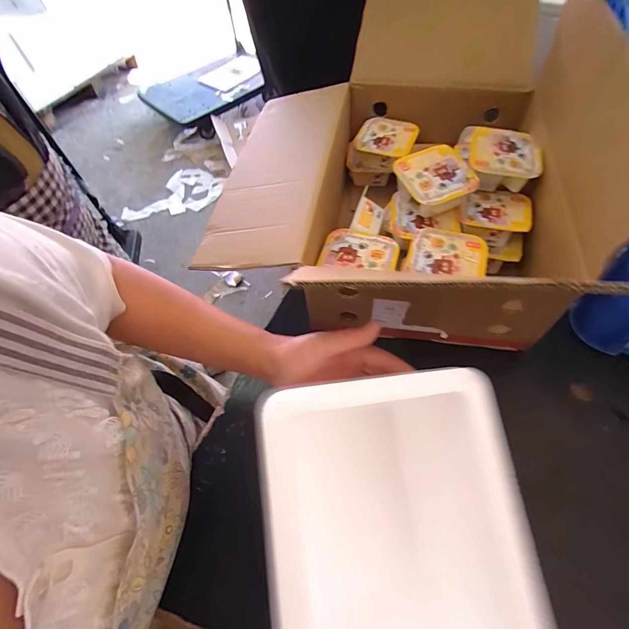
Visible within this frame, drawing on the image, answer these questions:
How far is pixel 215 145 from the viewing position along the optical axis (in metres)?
2.183

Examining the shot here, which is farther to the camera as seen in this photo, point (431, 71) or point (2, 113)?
point (431, 71)

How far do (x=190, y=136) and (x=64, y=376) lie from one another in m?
2.349

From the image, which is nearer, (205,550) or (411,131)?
(205,550)

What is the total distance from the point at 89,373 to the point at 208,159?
2136 mm

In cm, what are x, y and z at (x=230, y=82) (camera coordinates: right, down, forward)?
(-51.8, -148.3, 229.2)

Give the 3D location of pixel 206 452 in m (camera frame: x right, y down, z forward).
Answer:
(-0.143, 0.188, 0.487)

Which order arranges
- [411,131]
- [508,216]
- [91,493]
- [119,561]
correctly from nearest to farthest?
[91,493] < [119,561] < [508,216] < [411,131]

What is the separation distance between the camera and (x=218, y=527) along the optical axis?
0.459 m

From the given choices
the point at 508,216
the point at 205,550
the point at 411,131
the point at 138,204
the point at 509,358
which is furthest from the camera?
the point at 138,204

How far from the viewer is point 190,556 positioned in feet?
1.459

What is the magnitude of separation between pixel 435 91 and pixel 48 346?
0.710 metres

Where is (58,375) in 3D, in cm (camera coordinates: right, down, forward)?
(-14.5, 3.5, 21.4)

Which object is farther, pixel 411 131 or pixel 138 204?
pixel 138 204

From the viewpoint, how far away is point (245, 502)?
47.0 centimetres

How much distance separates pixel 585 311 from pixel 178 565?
655 mm

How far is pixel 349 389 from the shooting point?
9.45 inches

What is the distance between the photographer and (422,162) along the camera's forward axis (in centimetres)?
53.2

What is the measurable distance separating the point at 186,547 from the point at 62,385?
1.108 ft

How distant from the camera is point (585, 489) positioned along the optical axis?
0.397 metres

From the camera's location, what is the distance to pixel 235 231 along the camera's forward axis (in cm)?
51.0

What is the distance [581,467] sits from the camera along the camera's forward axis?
1.352 feet

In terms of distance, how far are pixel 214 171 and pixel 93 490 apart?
2.107 m
